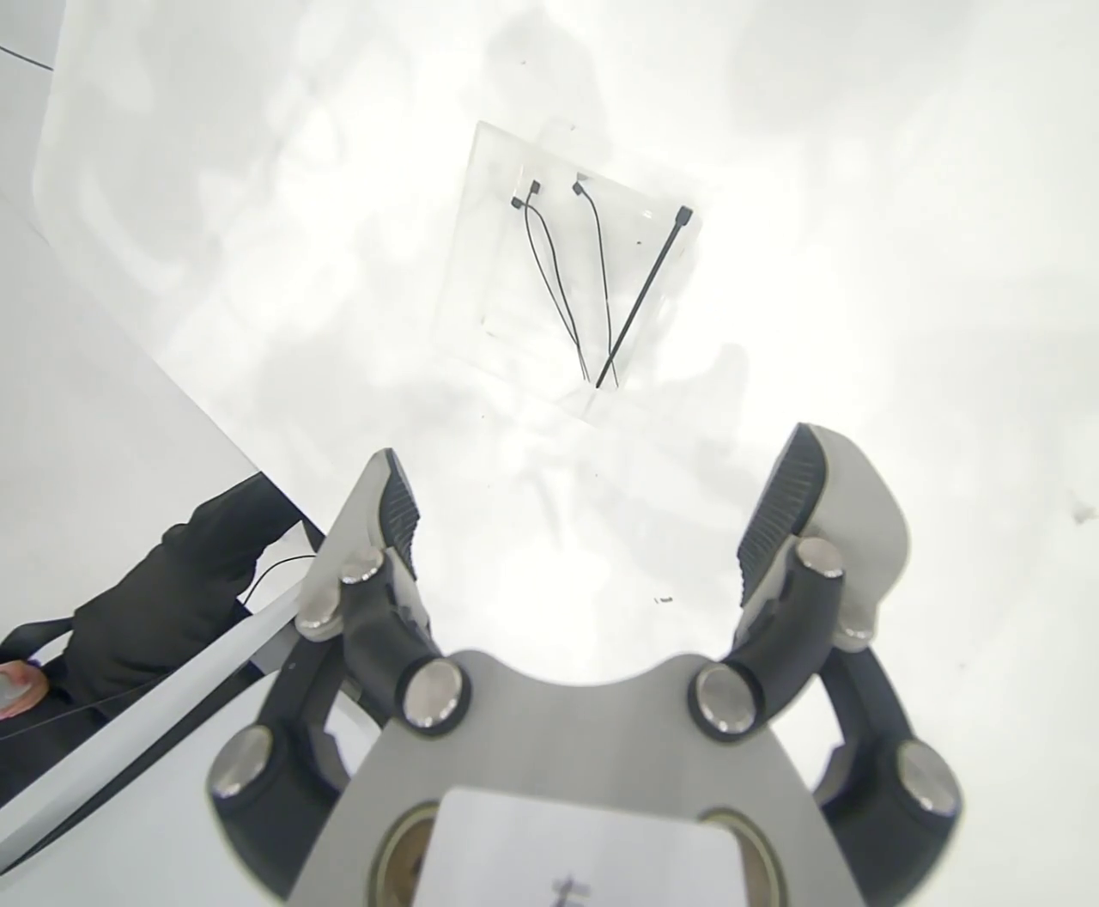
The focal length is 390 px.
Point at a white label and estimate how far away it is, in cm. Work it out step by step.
Location: (498, 849)
Opposite edges: (429, 847), (737, 847)
Size in the image = 737 - 429 = 308 px
Actual size ~ 3.4 cm
Distance = focal length * actual size / size in the image = 390 * 3.4 / 308 = 4.3 cm
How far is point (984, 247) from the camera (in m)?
0.152
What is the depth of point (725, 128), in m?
0.160
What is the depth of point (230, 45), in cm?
19.4
